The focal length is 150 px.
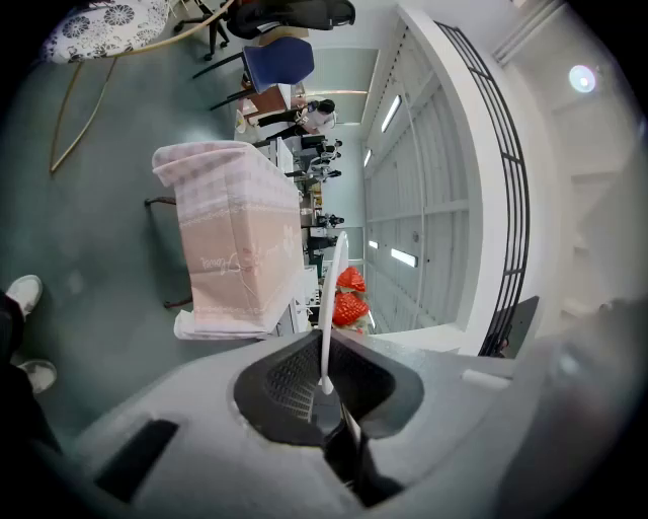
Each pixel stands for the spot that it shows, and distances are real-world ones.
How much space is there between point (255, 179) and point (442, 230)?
2654 mm

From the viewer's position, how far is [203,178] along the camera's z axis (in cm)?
38.7

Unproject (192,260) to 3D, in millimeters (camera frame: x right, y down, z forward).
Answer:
(-470, 13, 448)

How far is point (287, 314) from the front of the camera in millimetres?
1391

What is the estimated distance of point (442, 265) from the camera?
211.6 centimetres

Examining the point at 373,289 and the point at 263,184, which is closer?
the point at 263,184

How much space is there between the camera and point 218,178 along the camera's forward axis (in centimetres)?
38.6

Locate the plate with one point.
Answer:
(336, 269)

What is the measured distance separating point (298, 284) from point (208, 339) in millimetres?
551

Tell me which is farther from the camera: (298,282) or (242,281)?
(298,282)

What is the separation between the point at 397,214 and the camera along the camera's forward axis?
11.261ft

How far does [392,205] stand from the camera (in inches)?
155.06

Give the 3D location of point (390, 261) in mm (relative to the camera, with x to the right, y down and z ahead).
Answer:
(2018, 145, 4460)

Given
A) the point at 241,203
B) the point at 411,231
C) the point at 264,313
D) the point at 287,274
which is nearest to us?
the point at 241,203

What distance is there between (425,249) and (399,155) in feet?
7.768

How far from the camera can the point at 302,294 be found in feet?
5.556

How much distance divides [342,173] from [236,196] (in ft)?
17.250

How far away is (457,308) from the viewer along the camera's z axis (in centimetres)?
178.5
